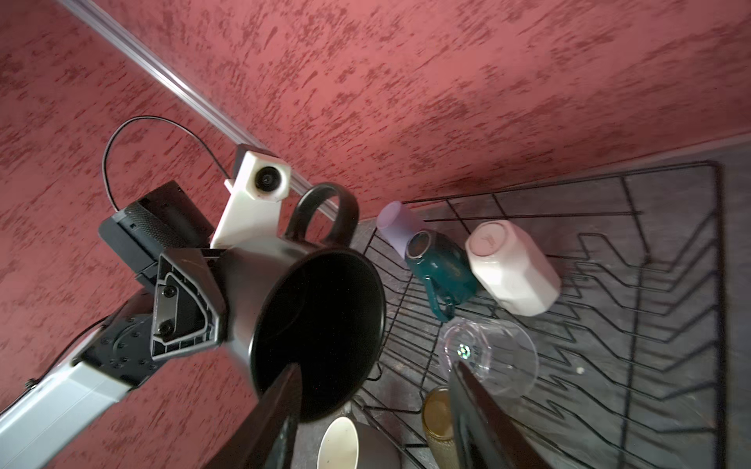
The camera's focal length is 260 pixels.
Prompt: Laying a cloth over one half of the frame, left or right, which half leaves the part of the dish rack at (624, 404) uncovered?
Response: left

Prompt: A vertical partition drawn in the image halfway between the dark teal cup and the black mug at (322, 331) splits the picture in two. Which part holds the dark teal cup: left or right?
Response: right

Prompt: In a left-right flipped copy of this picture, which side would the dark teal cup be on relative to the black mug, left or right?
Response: left

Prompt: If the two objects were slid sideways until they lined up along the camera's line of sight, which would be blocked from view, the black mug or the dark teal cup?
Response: the dark teal cup

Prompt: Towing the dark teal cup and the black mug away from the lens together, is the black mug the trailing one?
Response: yes

